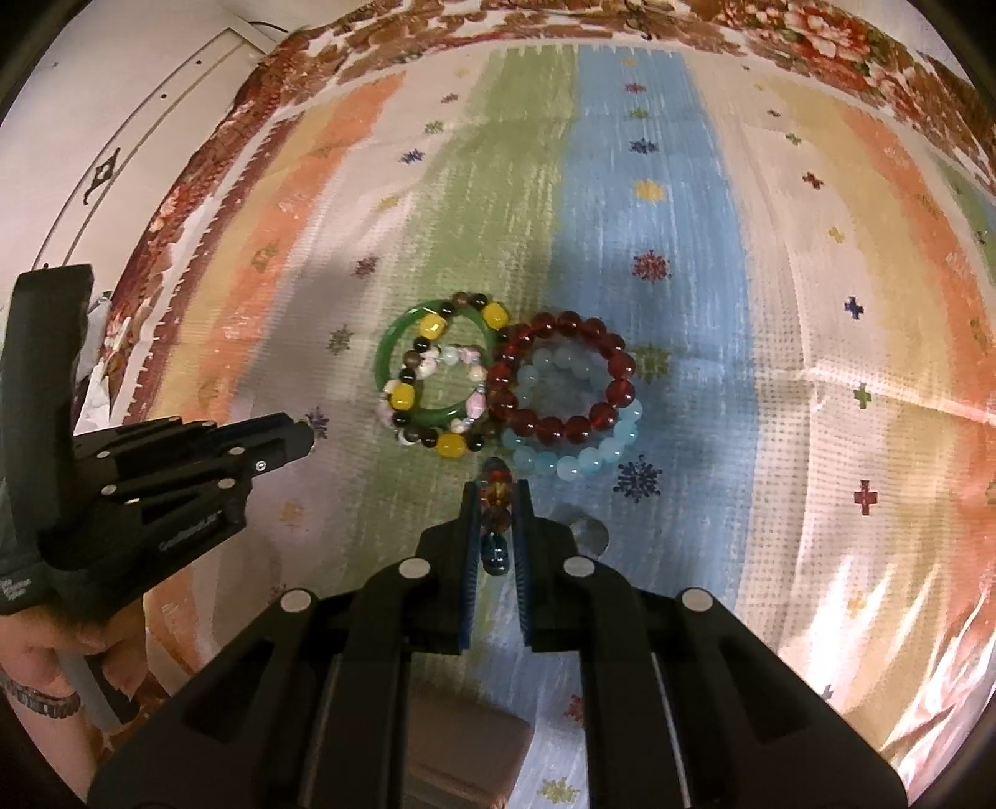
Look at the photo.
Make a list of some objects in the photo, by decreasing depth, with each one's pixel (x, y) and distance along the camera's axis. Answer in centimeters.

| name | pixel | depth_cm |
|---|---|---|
| green jade bangle | [439, 418] | 20.1 |
| red bead bracelet | [522, 338] | 19.4 |

